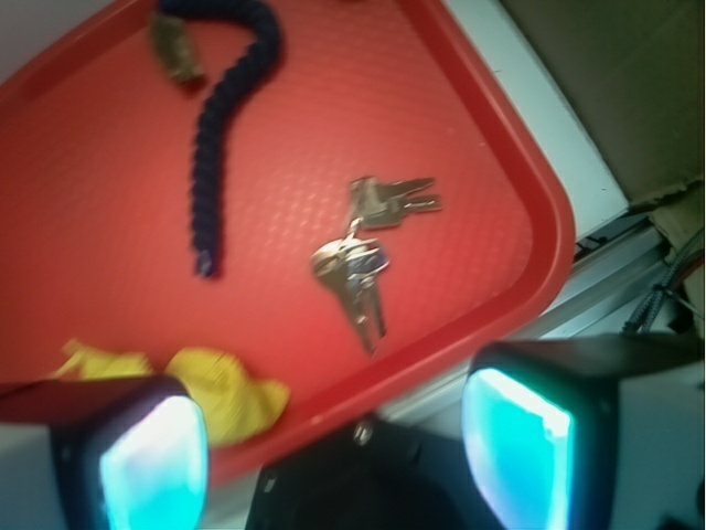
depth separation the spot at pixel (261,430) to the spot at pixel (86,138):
0.038 m
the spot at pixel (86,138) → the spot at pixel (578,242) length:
0.312 m
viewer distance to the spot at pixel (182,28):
0.218 m
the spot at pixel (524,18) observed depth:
0.210 m
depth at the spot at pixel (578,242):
0.208 m
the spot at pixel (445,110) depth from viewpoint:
0.213 m
